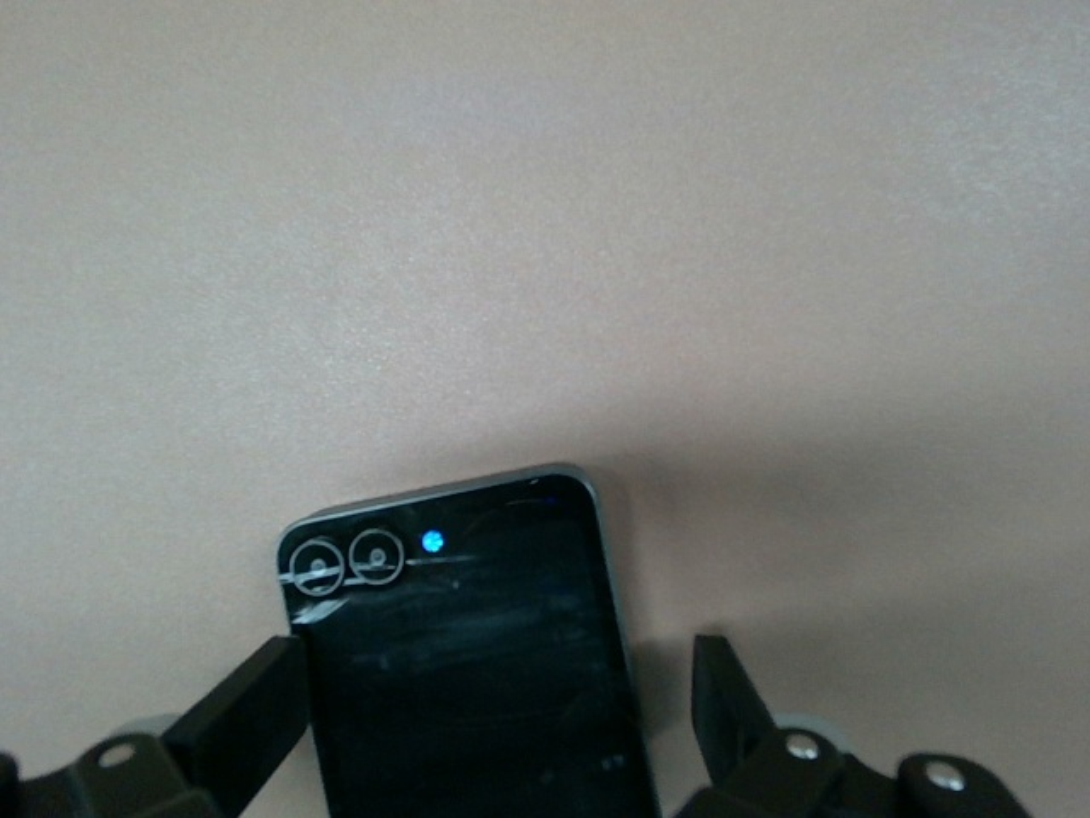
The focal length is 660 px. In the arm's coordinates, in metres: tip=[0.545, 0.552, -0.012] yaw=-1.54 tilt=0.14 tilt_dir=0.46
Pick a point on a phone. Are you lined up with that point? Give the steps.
Phone: at (452, 609)
Spot straight below the gripper: (505, 651)
Gap right in the image: about -0.009 m
Gap up in the image: about 0.017 m
Image right, in the arm's axes = (cos(yaw), sin(yaw)) = (cos(-1.54), sin(-1.54)) = (0.031, -1.000)
Image up, in the arm's axes = (-sin(yaw), cos(yaw)) = (1.000, 0.031)
Move = gap right * image right + gap up * image up = -0.009 * (0.031, -1.000) + 0.017 * (1.000, 0.031) = (0.017, 0.010) m
Goal = tip + move = (0.545, 0.552) + (0.017, 0.010) = (0.562, 0.562) m
Length of the move = sqrt(0.017^2 + 0.010^2) = 0.01972 m
Lined up (within 0.02 m)? 0.01972 < 0.02, so yes
